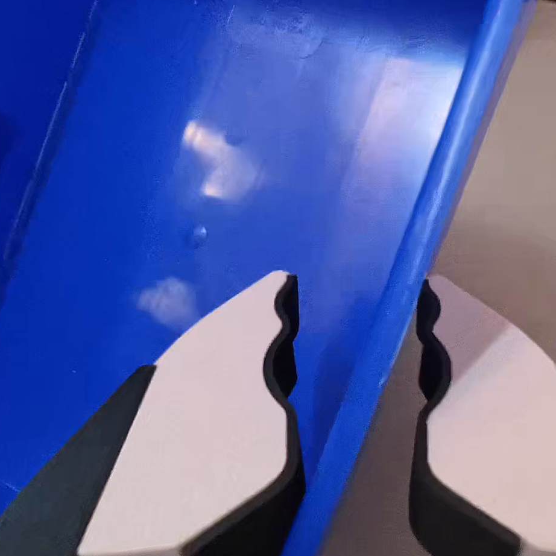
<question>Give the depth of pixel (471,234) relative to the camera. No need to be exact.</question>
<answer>Approximately 29 centimetres</answer>
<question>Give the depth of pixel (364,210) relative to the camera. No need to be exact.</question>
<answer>Approximately 17 centimetres</answer>
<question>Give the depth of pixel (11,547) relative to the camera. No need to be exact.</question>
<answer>Approximately 7 centimetres</answer>
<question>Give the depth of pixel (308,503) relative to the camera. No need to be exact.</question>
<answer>Approximately 9 centimetres</answer>
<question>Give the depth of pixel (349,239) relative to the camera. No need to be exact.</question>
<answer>Approximately 17 centimetres</answer>
